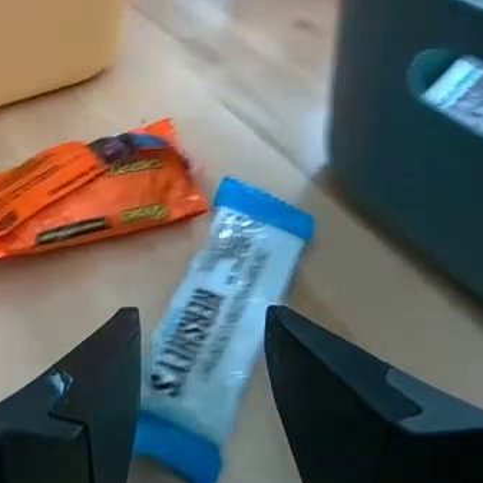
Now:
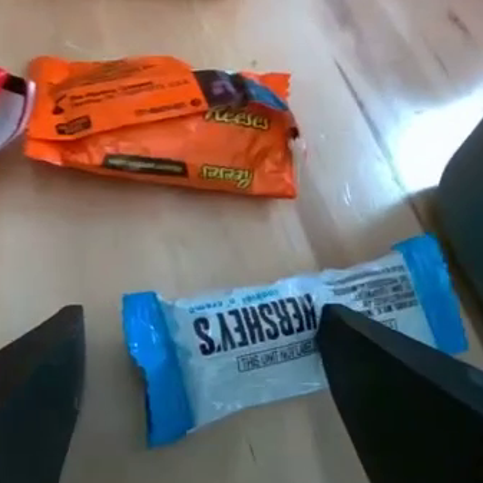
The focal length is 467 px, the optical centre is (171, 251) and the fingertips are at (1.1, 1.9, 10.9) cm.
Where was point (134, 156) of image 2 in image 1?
[59, 228]
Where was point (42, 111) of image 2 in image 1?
out of view
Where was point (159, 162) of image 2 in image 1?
[82, 224]
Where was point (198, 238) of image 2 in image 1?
[139, 273]
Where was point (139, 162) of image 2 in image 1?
[65, 230]
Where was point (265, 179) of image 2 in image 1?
[178, 205]
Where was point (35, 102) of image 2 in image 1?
out of view
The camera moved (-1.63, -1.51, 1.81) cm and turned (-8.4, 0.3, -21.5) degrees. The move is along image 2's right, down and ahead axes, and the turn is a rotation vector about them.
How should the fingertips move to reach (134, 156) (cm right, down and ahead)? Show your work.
Same point in image 1: (59, 228)
Lens distortion: small
Corrected for the turn = (59, 228) rotated by (8.4, -0.3, 21.5) degrees = (83, 119)
Parallax in x = 83 - 134 = -51 px
Pixels from centre = 83 - 171 = -88 px
Depth = (focal length * move right - pixels from centre * move ahead) / parallax = (467 * (-1.63) - (-88) * 1.81) / (-51) = (-761.21 - (-159.28)) / (-51) = -601.93 / (-51) = 11.8 cm
Right of the camera = (x - centre x) * depth / focal length = (134 - 171) * 11.8 / 467 = -0.9 cm
Down from the camera = (y - centre y) * depth / focal length = (156 - 251) * 11.8 / 467 = -2.4 cm
From the fingertips = (right, down, depth) - fingertips = (-0.9, -2.4, 11.8) - (1.1, 1.9, 10.9) = (-2.0, -4.3, 0.9) cm
Between the fingers? no
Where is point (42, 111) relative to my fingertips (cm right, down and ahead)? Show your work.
Same point in image 1: out of view, so can't triangulate
Depth: about 12.2 cm
Right of the camera = (x - centre x) * depth / focal length = (42 - 171) * 12.2 / 467 = -3.4 cm
Down from the camera = (y - centre y) * depth / focal length = (111 - 251) * 12.2 / 467 = -3.7 cm
From the fingertips = (right, down, depth) - fingertips = (-3.4, -3.7, 12.2) - (1.1, 1.9, 10.9) = (-4.5, -5.6, 1.3) cm
Between the fingers? no
